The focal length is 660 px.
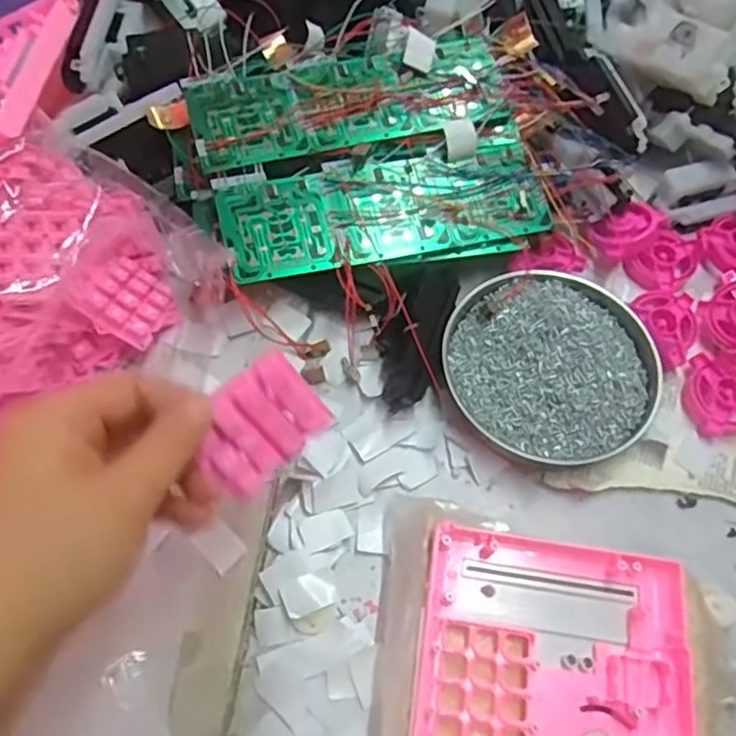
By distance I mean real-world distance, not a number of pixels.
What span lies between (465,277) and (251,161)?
169mm

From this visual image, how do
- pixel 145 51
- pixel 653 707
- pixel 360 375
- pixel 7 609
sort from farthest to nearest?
pixel 145 51
pixel 360 375
pixel 653 707
pixel 7 609

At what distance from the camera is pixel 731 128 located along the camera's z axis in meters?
0.465

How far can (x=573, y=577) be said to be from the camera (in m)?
0.359

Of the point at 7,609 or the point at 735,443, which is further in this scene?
the point at 735,443

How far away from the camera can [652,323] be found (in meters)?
0.446

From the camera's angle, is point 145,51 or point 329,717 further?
point 145,51

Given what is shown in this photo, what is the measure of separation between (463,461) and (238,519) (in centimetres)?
14.2

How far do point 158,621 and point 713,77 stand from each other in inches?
20.20

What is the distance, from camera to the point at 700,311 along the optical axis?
451 millimetres

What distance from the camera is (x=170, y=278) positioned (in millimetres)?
442

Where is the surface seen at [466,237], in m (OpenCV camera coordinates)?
(0.065, -0.086, 0.437)

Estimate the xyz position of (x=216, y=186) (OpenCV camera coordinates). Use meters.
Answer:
(-0.097, -0.116, 0.422)

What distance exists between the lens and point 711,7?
1.636 feet

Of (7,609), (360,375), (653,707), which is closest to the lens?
(7,609)

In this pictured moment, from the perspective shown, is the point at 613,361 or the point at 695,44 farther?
the point at 695,44

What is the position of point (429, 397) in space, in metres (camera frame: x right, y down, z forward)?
(0.040, 0.019, 0.428)

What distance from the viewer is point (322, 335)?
0.447 meters

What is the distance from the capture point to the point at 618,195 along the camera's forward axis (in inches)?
18.19

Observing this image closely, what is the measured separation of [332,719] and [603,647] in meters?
0.147

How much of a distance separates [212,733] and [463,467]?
0.201 m

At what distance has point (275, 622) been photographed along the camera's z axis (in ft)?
1.209

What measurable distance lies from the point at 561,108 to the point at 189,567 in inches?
15.53
